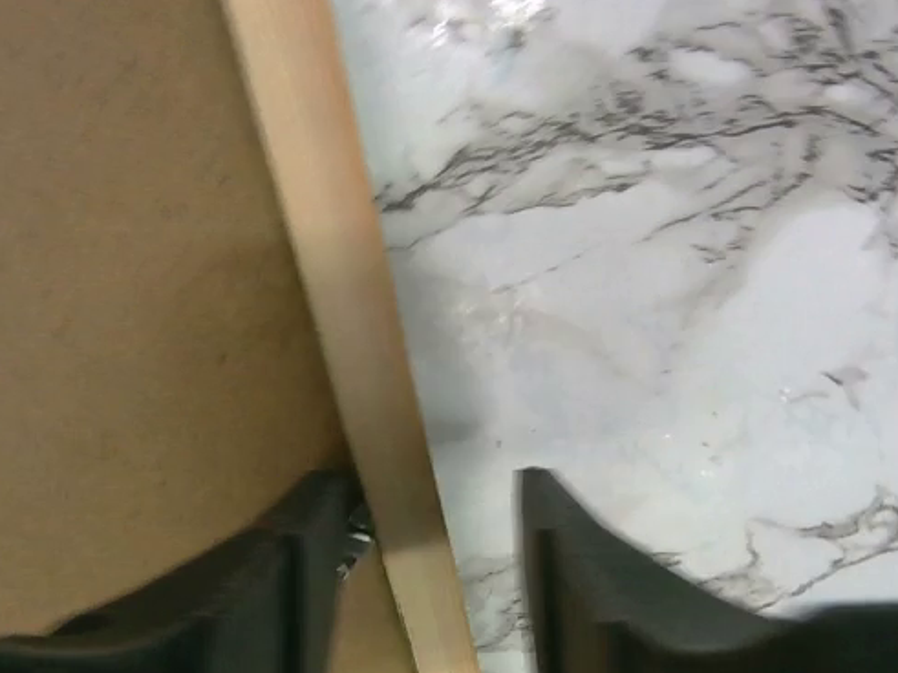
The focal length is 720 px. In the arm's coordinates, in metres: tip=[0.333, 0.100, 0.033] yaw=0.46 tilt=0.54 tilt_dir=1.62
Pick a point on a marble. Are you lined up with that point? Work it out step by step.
Marble: at (708, 198)
Spot straight below the gripper: (423, 470)
Offset right in the picture ~ 0.069 m
Offset up in the picture ~ 0.054 m
Picture right, in the arm's axes = (cos(yaw), sin(yaw)) = (cos(0.46), sin(0.46)) = (0.896, 0.444)
Picture up, in the arm's axes = (-sin(yaw), cos(yaw)) = (-0.444, 0.896)
Move = offset right * picture right + offset up * picture up = 0.069 * (0.896, 0.444) + 0.054 * (-0.444, 0.896) = (0.038, 0.079) m
Goal = tip + move = (0.333, 0.100) + (0.038, 0.079) = (0.371, 0.179) m
Length of the move = sqrt(0.038**2 + 0.079**2) = 0.088 m
Lined up (within 0.02 m)? 0.088 >= 0.02, so no
